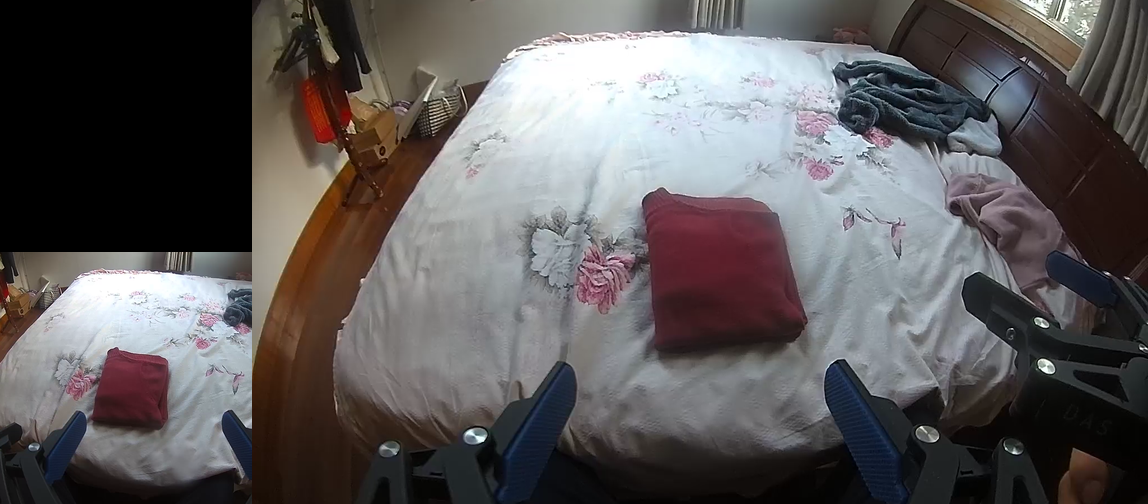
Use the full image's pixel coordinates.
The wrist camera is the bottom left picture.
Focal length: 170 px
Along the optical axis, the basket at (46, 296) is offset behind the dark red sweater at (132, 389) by 1373 mm.
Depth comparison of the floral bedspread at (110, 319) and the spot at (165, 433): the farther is the floral bedspread at (110, 319).
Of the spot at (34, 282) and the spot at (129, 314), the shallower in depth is the spot at (129, 314).
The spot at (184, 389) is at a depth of 561 mm.
